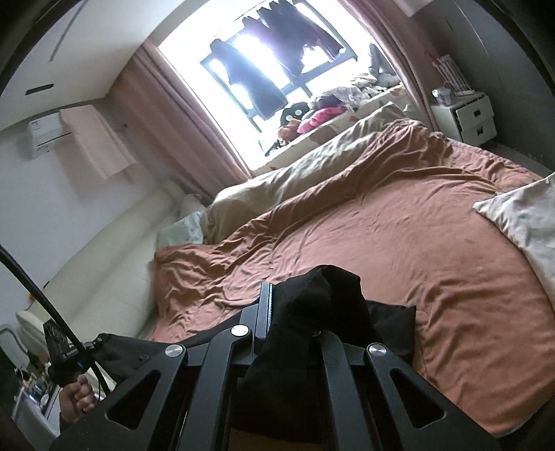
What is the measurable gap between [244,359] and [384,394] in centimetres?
5.5

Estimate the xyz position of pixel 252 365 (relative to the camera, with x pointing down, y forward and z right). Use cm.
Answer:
(5.2, 7.1, -0.8)

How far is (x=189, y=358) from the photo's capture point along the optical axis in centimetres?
7.0

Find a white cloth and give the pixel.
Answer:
(520, 222)

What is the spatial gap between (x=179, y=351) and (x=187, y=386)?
0.048 ft

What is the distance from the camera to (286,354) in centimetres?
7.6

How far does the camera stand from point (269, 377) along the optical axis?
68 mm

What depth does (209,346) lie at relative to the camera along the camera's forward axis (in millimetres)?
75

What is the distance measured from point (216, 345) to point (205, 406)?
31 mm

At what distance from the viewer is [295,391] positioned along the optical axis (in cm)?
6.6

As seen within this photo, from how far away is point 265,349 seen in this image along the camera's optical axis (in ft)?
0.25

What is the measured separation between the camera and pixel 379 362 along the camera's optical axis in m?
0.06

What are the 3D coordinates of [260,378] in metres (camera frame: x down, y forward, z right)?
(0.055, 0.067, -0.005)

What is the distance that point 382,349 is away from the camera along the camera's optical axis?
0.07 metres
